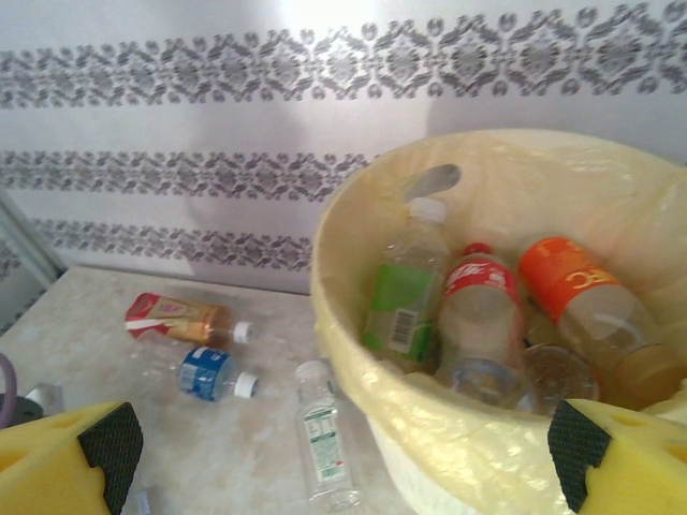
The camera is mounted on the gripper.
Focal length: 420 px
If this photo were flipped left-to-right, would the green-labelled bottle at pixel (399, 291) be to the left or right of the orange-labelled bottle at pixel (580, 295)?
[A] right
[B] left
A
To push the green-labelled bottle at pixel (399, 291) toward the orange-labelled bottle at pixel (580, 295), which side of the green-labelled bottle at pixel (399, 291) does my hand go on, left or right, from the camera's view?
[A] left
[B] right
A
